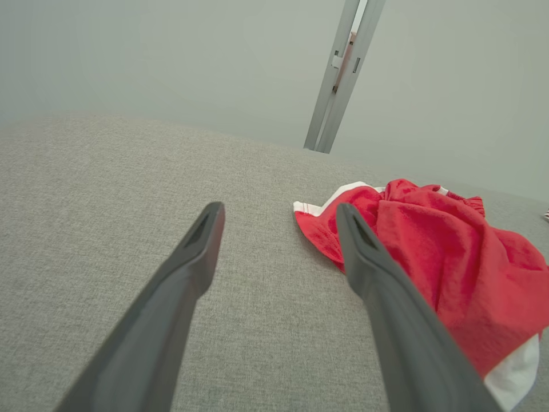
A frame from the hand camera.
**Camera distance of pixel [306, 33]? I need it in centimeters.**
about 63.5 cm

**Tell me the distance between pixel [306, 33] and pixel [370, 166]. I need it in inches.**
about 15.1 in

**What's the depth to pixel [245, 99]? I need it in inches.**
about 28.2 in

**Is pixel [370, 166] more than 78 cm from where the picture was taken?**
no

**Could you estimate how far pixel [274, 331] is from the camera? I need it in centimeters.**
about 19.8 cm

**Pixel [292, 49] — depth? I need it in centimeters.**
about 65.3 cm

